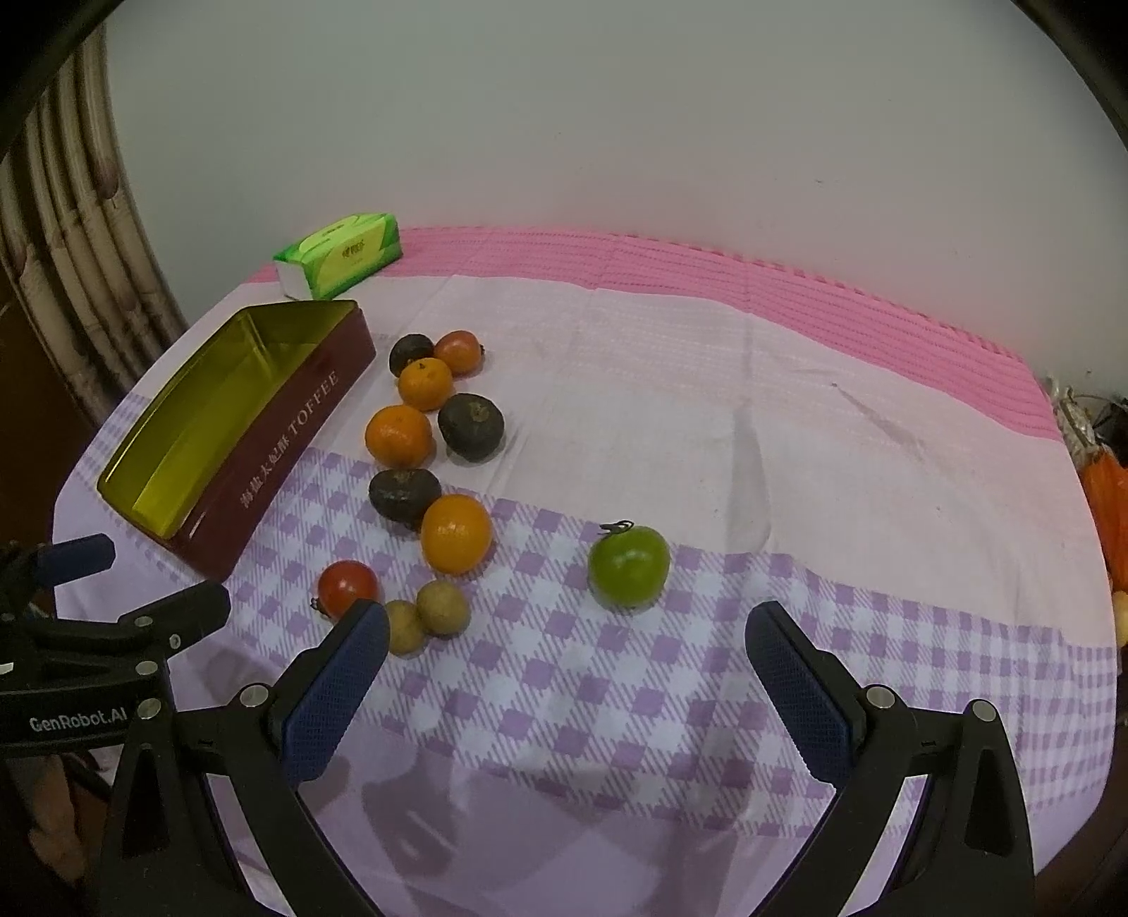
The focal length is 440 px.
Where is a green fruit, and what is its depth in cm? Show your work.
Position in the image: (629, 565)
Edges: (613, 607), (642, 526)
Size in pixels = √((642 − 613)² + (607 − 526)²) = 86 px
True size ≈ 3.8 cm
Distance = focal length × true size ÷ size in pixels = 440 × 3.8 ÷ 86 = 19.4 cm
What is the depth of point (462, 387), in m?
0.296
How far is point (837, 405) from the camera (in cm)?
27.2
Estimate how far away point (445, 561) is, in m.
0.194
